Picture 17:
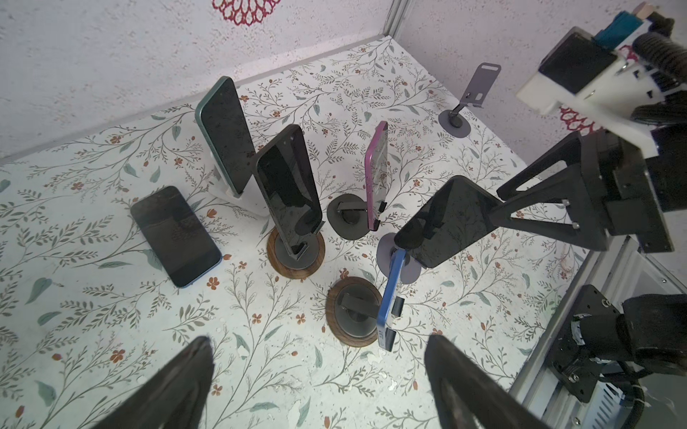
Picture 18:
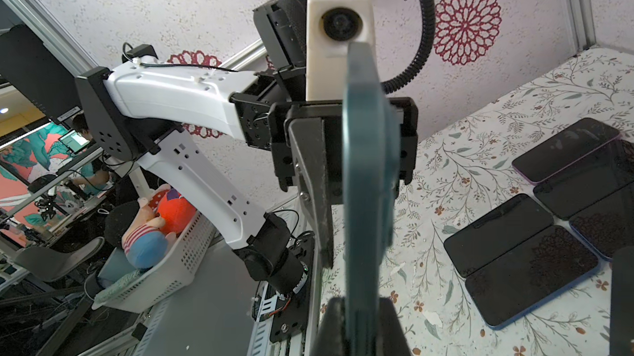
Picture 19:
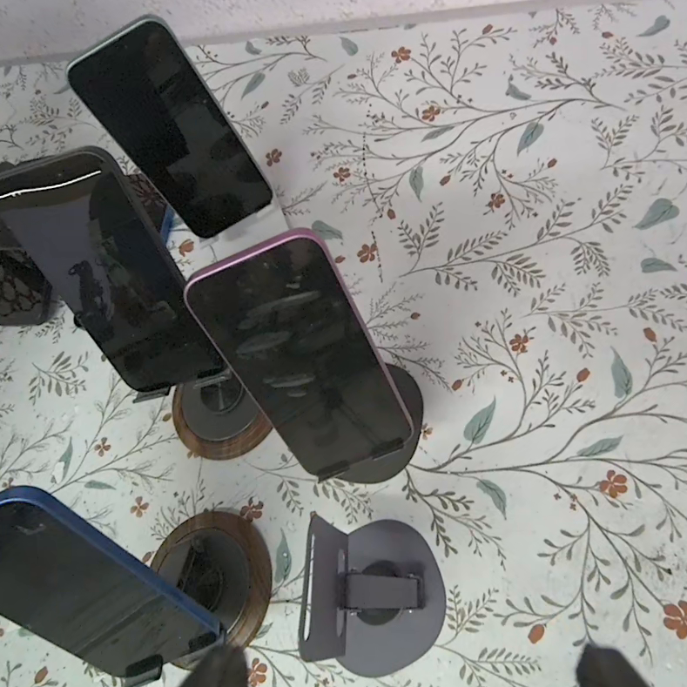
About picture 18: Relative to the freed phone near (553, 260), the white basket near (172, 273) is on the left in the image.
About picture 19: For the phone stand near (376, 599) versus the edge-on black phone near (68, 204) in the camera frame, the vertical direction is down.
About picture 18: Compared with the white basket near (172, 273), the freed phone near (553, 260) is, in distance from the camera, closer.
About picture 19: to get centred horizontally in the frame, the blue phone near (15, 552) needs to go right.
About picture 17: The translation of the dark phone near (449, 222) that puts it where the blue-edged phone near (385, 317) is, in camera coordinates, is 10.5 cm left, 7.1 cm down and 9.6 cm back.
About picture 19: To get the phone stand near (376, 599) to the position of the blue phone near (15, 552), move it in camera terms 15.9 cm left, 4.3 cm up and 5.7 cm back.
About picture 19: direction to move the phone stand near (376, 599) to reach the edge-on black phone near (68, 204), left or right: left
